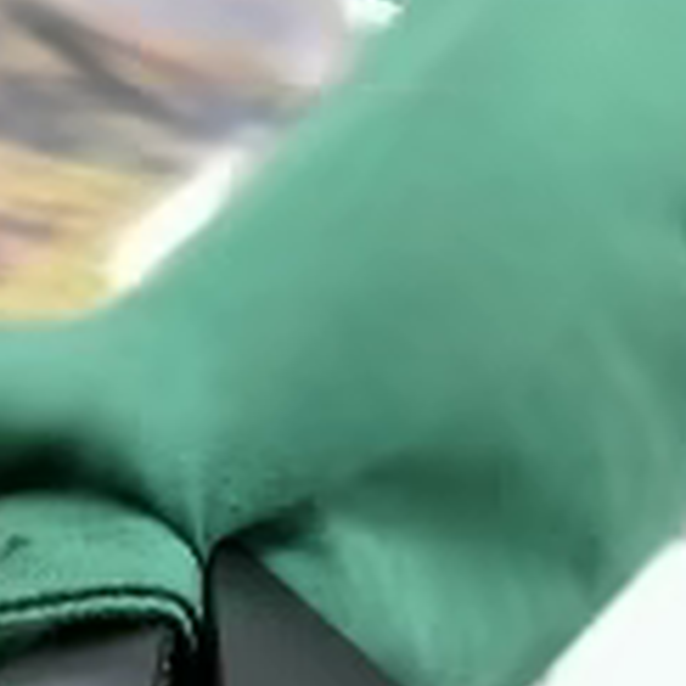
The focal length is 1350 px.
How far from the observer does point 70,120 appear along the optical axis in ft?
2.706

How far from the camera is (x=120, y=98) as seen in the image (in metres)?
0.861

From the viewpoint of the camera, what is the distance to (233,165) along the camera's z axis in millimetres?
888

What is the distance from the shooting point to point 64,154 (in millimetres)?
804

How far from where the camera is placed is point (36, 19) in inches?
33.94

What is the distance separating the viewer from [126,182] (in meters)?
0.819
